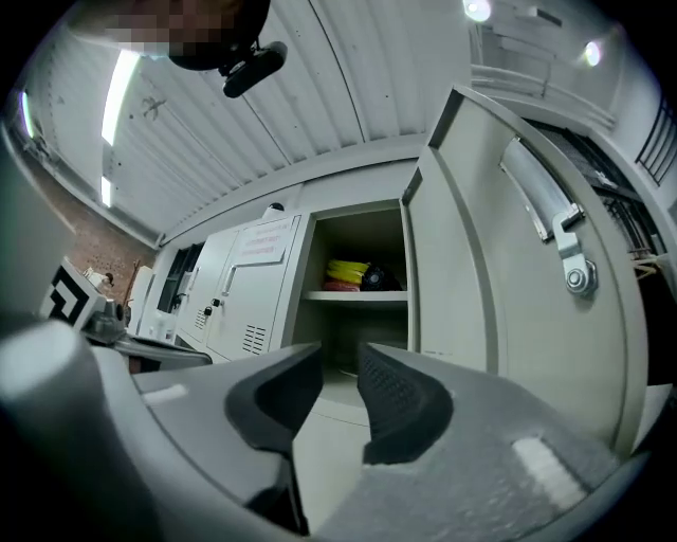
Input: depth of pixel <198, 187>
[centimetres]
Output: Roughly 151 cm.
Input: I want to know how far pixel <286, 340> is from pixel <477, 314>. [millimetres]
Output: Roughly 321 mm.
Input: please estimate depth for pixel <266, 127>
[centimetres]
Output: Roughly 98 cm.
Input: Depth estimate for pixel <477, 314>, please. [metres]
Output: Roughly 0.11 m.
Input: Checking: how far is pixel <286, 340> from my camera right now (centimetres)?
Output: Roughly 30 cm.
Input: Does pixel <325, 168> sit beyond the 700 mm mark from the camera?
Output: Yep.
